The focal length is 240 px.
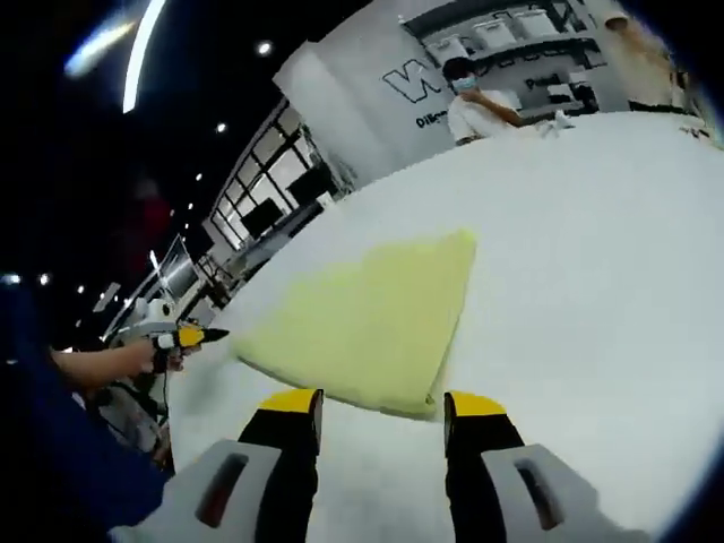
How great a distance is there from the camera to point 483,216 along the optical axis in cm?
28.5

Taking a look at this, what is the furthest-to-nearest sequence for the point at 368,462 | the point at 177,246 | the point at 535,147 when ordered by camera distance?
the point at 177,246
the point at 535,147
the point at 368,462

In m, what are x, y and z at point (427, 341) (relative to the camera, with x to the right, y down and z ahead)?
(0.041, 0.046, 0.181)

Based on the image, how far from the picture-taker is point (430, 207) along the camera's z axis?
1.352 ft

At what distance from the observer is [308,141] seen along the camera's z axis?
240.3 centimetres

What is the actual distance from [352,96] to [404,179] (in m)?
2.128

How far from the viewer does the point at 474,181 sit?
40.6 cm

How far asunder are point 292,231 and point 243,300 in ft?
6.207

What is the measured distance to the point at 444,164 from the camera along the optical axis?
25.93 inches

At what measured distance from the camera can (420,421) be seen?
12.9 centimetres

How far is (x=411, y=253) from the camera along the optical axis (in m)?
0.311

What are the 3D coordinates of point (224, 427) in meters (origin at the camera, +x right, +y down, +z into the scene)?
(-0.191, 0.184, 0.216)

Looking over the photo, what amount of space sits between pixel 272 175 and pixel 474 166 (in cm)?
440.7

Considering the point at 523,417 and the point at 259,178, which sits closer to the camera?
the point at 523,417

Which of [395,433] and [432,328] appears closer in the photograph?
[395,433]

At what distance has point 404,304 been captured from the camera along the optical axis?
0.765 ft

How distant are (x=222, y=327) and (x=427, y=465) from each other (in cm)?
68.9
